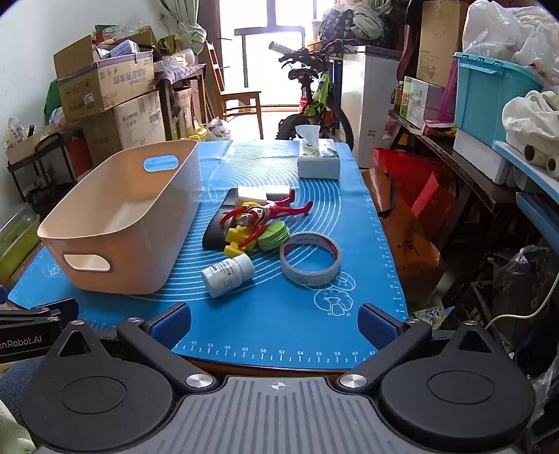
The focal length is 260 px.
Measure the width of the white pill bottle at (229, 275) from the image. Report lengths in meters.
approx. 0.037 meters
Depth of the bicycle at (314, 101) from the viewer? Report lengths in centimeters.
approx. 103.8 centimeters
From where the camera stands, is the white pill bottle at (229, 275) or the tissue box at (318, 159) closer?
the white pill bottle
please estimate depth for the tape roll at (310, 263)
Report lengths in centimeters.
approx. 35.9 centimeters
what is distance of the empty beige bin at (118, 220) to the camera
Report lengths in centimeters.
approx. 45.4 centimeters
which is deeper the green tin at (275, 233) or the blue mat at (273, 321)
the green tin
